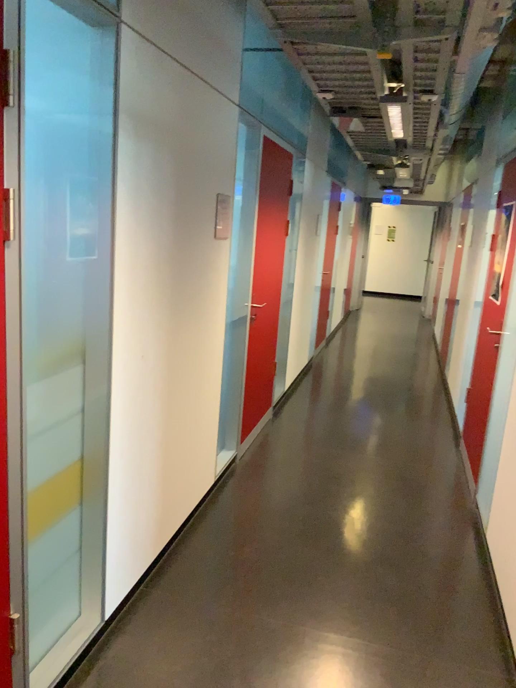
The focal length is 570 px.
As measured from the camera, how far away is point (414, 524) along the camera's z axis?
3.18m

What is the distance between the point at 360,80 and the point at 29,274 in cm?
208

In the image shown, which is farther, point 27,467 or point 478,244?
point 478,244

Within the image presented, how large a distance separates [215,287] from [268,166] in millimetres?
1307

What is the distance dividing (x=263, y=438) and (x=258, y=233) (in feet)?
4.99

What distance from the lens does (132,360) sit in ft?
7.09

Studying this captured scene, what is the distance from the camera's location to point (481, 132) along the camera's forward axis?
458 cm

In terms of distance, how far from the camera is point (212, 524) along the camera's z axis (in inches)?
120

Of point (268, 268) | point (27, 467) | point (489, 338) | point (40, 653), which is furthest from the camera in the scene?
point (268, 268)

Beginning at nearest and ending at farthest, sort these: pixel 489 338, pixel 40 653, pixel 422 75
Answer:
pixel 40 653
pixel 422 75
pixel 489 338

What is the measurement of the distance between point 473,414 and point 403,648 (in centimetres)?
192

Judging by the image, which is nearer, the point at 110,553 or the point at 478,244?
the point at 110,553

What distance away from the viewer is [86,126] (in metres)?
1.78

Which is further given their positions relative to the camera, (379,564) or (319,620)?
(379,564)

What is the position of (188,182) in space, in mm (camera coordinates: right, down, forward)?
(-293, -653, 2434)

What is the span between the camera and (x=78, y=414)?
6.47 ft

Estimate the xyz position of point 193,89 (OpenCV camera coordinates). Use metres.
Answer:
(-0.26, -1.02, 2.35)

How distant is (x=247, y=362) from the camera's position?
3.98m

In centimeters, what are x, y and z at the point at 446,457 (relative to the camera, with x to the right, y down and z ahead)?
(139, 89, 422)

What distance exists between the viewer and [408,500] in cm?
347

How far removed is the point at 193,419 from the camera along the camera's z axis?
114 inches

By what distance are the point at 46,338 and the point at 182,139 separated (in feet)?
3.31

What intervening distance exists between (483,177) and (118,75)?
3.54 metres
